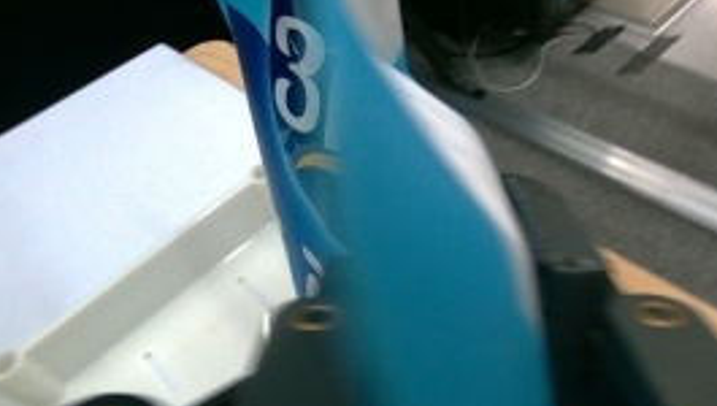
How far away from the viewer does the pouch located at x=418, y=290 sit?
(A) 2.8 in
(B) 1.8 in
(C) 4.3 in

A

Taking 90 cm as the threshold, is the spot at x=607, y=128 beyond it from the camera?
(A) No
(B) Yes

B

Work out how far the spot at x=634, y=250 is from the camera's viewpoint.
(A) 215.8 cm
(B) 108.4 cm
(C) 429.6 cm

B

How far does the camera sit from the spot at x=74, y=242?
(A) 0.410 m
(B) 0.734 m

A

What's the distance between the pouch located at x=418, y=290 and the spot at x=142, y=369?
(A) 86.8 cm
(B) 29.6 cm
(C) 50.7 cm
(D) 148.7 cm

B

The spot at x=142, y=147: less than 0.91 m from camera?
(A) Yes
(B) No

A

